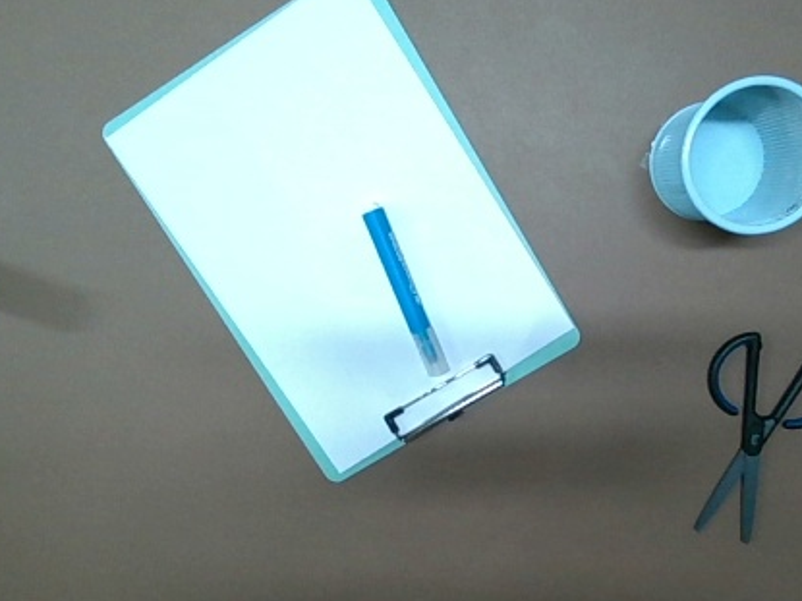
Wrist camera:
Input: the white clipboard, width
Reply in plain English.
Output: It's about 22.1 centimeters across.
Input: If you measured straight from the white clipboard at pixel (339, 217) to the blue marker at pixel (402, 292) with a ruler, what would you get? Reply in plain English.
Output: Around 7.2 centimeters.
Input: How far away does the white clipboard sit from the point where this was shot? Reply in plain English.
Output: The white clipboard sits about 53.8 centimeters away.
